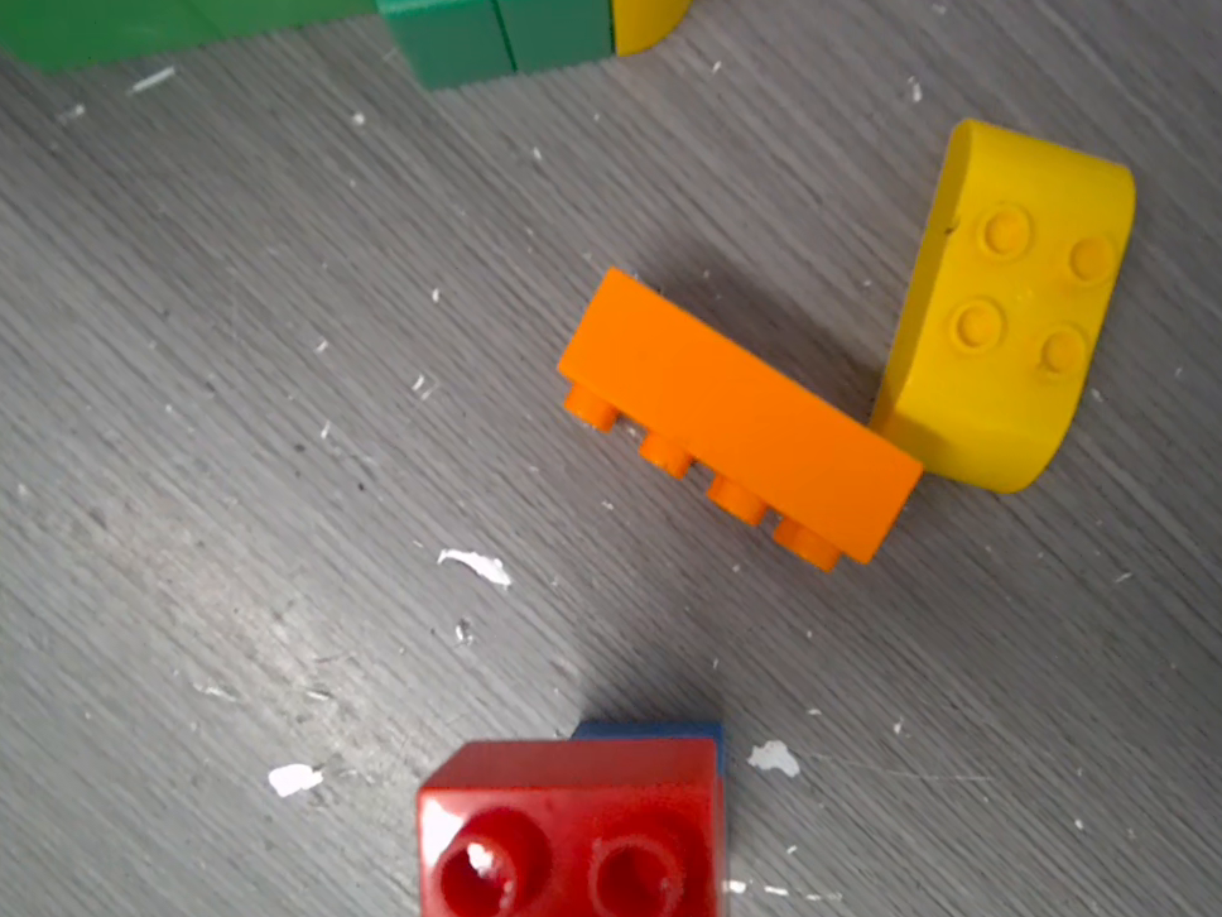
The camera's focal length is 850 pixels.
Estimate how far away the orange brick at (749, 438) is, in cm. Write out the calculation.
True span ≈ 6.1 cm
Endpoints: (577, 330), (890, 527)
Span in pixels = √((890 − 577)² + (527 − 330)²) = 370 px
Depth = focal length × true span ÷ span in pixels = 850 × 6.1 ÷ 370 = 14.0 cm
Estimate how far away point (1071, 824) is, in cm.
18.1
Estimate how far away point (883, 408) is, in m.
0.17
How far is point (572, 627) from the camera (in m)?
0.18
